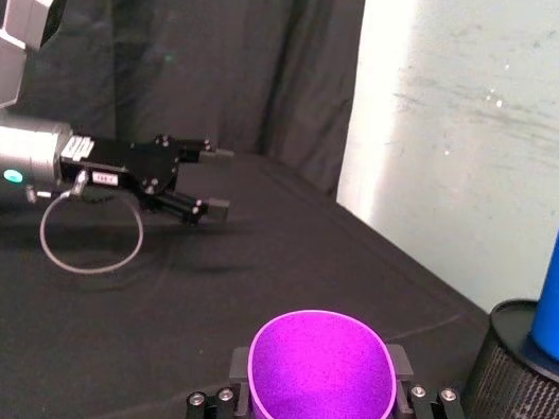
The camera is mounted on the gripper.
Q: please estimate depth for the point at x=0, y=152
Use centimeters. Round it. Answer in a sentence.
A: The point at x=0, y=152 appears at a camera distance of 35 cm.
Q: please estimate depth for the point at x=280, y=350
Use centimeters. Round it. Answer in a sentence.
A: The point at x=280, y=350 appears at a camera distance of 17 cm.
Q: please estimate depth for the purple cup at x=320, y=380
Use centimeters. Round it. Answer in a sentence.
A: The purple cup at x=320, y=380 appears at a camera distance of 17 cm.
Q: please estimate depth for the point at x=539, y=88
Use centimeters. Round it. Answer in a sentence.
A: The point at x=539, y=88 appears at a camera distance of 65 cm.
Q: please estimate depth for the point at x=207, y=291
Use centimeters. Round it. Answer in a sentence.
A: The point at x=207, y=291 appears at a camera distance of 41 cm.
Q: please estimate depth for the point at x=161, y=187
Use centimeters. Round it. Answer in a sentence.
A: The point at x=161, y=187 appears at a camera distance of 36 cm.
